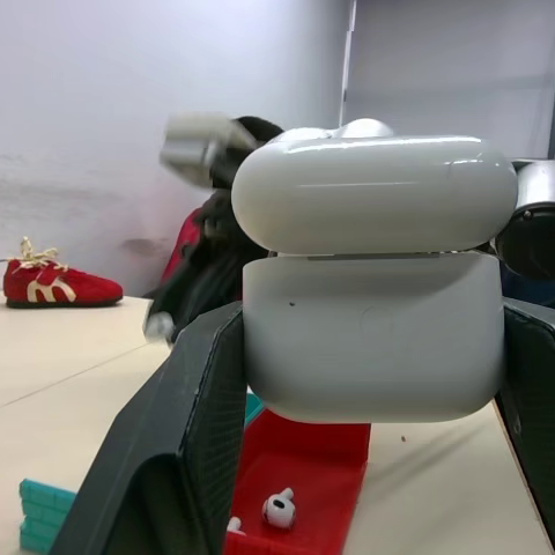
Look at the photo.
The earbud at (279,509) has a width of 1.7 centimeters.
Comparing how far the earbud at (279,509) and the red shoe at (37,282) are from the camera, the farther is the red shoe.
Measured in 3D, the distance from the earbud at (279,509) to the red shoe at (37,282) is 64.0 centimeters.
